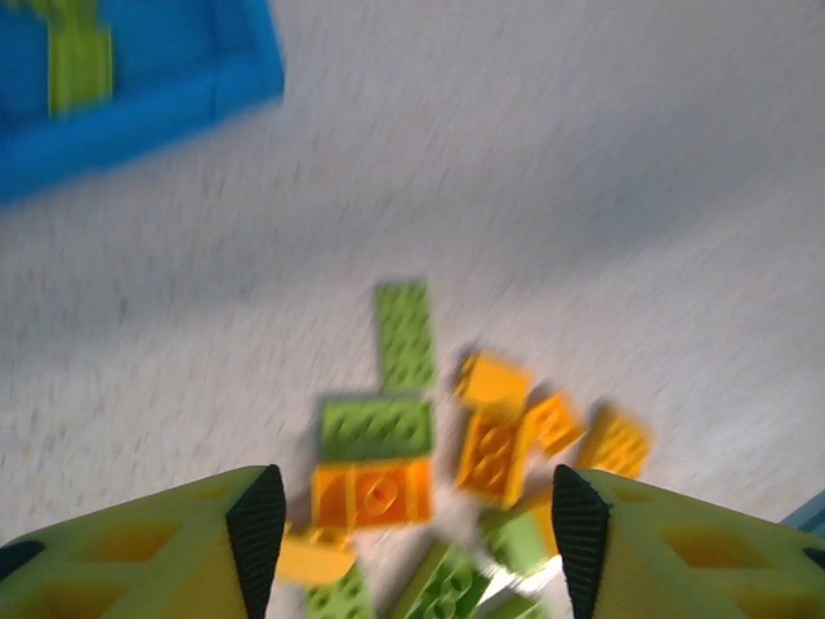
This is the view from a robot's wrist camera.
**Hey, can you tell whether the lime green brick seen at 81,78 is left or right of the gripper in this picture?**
left

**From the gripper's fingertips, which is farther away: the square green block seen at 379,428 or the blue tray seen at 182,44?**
blue tray

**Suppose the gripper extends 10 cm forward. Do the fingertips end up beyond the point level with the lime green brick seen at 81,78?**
no

